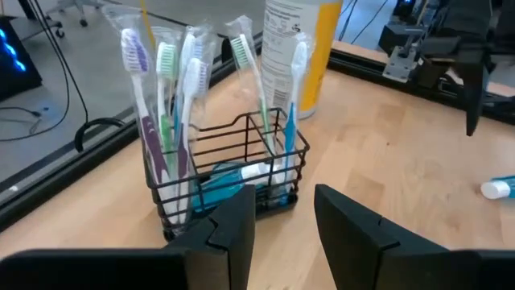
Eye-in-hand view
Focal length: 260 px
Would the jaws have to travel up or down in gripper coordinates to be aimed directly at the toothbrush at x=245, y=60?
up
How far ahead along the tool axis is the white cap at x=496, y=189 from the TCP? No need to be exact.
21 centimeters
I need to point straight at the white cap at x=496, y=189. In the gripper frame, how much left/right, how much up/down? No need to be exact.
30 centimeters right and 11 centimeters down
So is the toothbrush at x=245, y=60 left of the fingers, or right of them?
left
